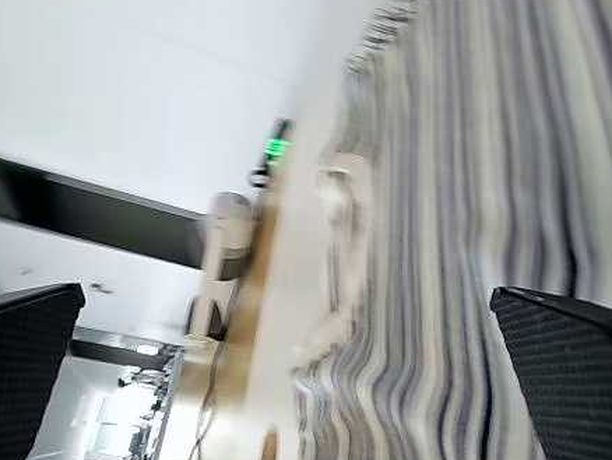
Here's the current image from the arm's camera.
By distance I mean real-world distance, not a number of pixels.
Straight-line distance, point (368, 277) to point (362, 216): 5.3 cm.
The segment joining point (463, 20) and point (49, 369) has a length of 24.7 cm.
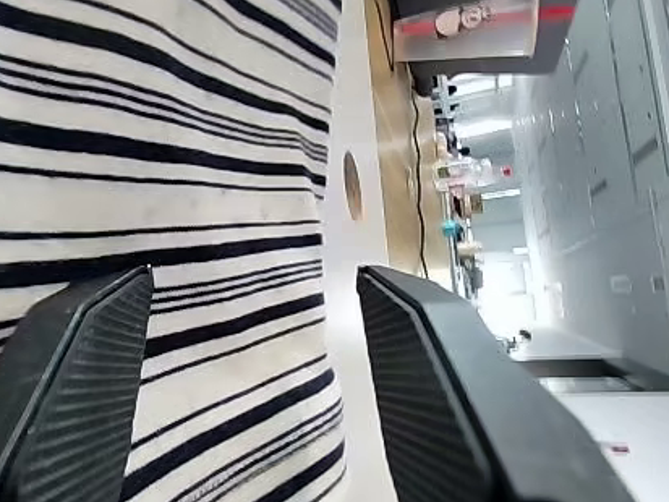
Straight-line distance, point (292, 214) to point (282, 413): 7.3 cm.
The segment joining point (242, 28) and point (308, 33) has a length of 5.9 cm.
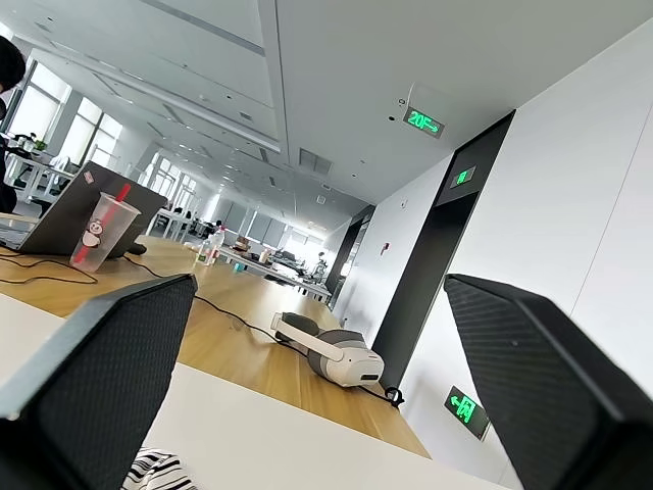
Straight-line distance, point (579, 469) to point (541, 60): 246.2 cm.
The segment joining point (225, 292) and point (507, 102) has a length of 234.0 cm.
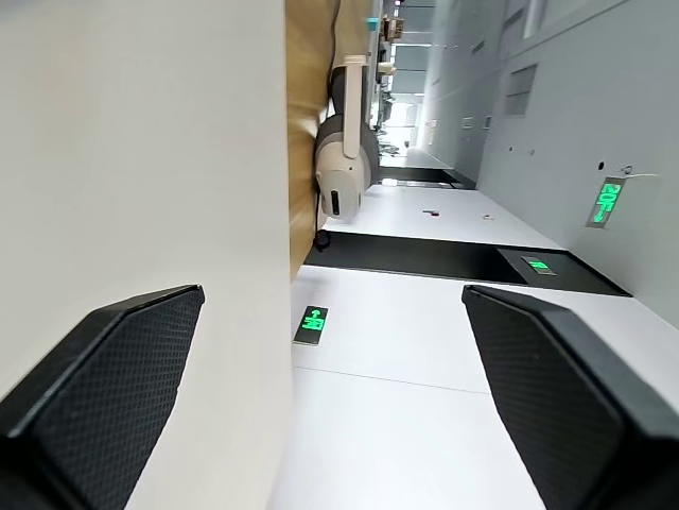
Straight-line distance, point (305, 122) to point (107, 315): 47.4 cm.
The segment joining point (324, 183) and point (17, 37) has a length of 44.0 cm.
